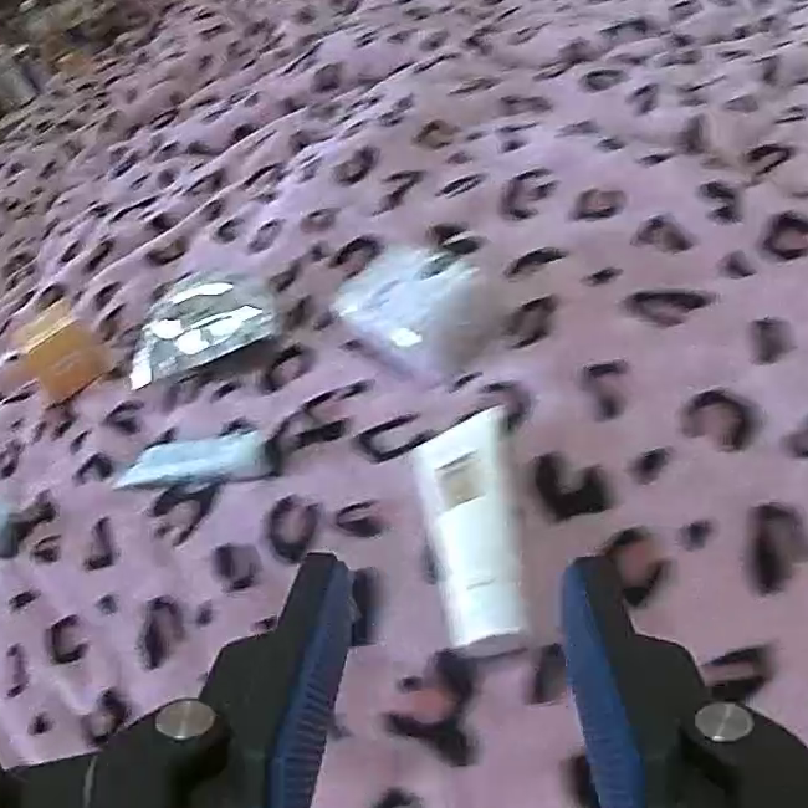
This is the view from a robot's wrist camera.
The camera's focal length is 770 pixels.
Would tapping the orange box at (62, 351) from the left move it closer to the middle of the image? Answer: yes
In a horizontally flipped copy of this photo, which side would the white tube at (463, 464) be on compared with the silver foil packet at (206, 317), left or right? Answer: left
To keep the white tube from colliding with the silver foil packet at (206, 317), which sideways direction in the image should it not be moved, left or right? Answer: left
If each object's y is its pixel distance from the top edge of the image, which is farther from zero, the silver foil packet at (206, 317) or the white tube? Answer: the white tube
